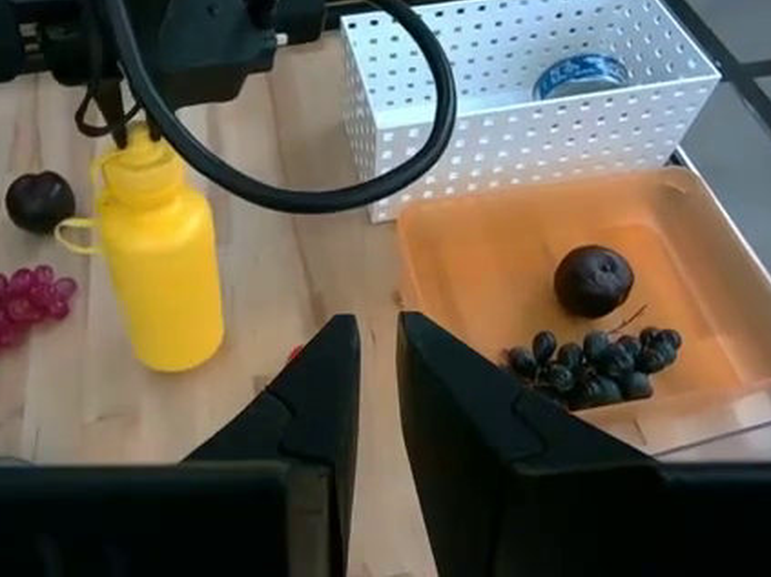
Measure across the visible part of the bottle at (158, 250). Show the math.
Physical size ≈ 8.0 cm
Edges: (111, 283), (210, 215)
Size in the image = √((210 - 111)² + (283 - 215)²) = 120 px
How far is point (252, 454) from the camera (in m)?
0.059
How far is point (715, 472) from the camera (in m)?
0.036
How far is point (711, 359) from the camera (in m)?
0.460
